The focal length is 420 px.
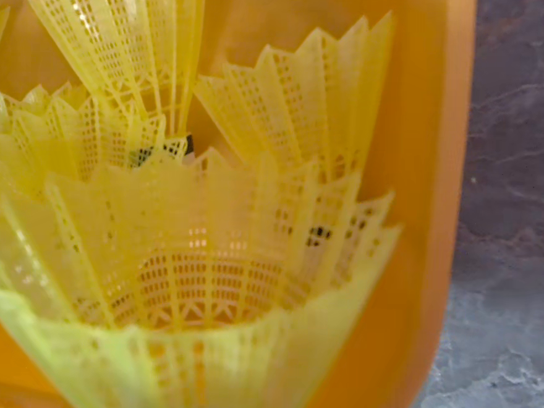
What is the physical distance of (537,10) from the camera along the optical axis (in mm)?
168

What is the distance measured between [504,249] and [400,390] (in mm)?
87

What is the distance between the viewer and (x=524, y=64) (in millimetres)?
168

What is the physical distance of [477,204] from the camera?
16.9 cm

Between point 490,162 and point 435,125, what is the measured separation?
2.93 inches

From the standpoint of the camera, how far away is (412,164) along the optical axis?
0.378ft

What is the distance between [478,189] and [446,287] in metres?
0.076

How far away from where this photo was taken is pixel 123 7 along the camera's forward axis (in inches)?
4.88

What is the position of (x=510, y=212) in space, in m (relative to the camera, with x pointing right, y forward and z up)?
(0.084, 0.169, -0.003)

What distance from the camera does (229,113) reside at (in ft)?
0.460

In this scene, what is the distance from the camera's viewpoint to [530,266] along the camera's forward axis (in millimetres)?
168

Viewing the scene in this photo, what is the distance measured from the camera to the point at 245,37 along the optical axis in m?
0.168

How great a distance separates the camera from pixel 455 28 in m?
0.105

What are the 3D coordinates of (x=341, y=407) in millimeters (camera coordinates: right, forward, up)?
(17, 113, -50)

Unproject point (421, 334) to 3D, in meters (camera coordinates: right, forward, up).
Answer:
(0.034, 0.105, -0.029)
